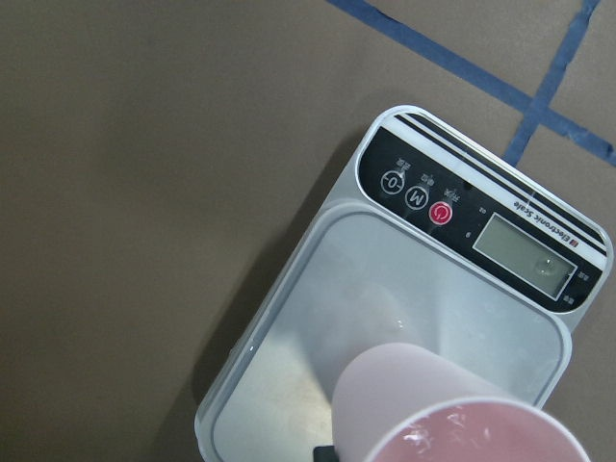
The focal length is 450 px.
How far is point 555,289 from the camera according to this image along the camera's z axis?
0.23 metres

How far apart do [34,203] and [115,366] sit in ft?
0.31

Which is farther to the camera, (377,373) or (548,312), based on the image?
(548,312)

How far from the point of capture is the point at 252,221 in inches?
9.37

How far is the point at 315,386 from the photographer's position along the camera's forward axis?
218 mm

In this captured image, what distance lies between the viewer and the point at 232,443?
21.7cm

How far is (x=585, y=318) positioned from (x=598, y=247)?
1.78 inches

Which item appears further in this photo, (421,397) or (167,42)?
(167,42)

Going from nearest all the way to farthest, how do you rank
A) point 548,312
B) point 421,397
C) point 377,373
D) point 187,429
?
point 421,397
point 377,373
point 548,312
point 187,429

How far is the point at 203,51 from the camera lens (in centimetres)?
22.9

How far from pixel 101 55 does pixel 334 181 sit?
5.30 inches

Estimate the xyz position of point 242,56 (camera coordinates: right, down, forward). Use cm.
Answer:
(-3.4, -9.1, 23.0)

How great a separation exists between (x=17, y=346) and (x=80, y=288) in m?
0.05

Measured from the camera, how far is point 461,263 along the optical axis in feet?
0.72

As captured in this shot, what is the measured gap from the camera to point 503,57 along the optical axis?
239 millimetres

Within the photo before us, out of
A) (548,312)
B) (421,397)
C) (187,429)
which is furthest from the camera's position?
(187,429)

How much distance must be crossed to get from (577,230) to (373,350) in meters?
0.13

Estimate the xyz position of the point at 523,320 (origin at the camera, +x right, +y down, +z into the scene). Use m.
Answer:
(0.106, 0.043, 0.222)

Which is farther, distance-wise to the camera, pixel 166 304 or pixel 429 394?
pixel 166 304

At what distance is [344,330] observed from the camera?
0.22 m

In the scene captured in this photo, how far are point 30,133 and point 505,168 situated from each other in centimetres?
24.3

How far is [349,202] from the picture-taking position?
22.2 centimetres

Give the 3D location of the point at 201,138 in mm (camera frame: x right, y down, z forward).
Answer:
(-55, -50, 233)
